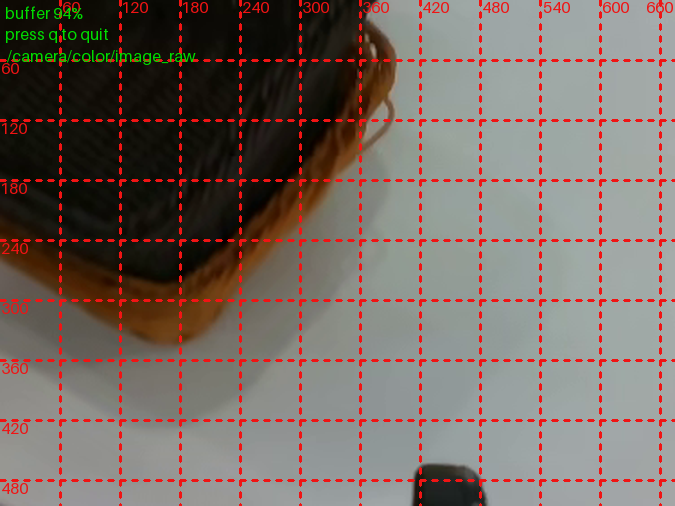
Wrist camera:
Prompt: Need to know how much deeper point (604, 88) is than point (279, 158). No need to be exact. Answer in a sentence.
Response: That's about 17cm.

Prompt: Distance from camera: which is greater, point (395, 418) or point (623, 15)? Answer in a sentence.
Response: Point (623, 15) is more distant.

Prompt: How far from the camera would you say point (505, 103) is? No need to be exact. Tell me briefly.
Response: Maybe 63cm.

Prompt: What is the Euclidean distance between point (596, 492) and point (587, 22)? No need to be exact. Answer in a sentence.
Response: They're about 30cm apart.

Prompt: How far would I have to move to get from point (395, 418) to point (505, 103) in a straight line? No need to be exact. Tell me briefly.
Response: 21cm or so.

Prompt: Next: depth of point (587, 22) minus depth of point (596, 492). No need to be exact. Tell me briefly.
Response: About 17cm further away.

